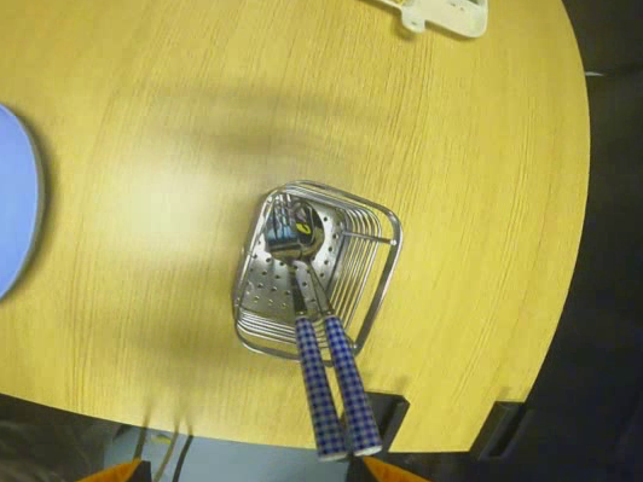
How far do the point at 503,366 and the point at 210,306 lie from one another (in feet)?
1.001

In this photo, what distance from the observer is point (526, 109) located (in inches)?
14.46

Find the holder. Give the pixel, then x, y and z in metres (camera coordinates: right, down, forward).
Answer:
(322, 271), at (0.001, 0.027, 0.314)

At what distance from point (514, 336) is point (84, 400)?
42.4 centimetres

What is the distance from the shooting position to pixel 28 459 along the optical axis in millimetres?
289

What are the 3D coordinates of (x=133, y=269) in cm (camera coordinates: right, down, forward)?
(-14.4, 2.2, 28.1)

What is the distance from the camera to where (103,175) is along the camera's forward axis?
272mm

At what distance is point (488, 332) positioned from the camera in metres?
0.362

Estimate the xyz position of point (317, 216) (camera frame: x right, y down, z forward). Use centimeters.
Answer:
(-0.3, -2.1, 29.9)

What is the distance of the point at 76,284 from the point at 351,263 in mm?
221

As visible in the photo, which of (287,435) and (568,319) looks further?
(568,319)

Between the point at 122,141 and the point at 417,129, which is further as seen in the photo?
the point at 417,129

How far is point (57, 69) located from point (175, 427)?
1.240 ft

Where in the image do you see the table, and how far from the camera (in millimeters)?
(200, 106), 291 millimeters

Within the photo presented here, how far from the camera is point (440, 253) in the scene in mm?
343

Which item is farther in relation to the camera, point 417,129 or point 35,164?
point 417,129

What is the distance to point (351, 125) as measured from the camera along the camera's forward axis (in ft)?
1.054

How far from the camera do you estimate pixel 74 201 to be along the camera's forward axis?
0.267 metres

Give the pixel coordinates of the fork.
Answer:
(322, 404)

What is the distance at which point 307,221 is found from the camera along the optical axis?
29.3cm
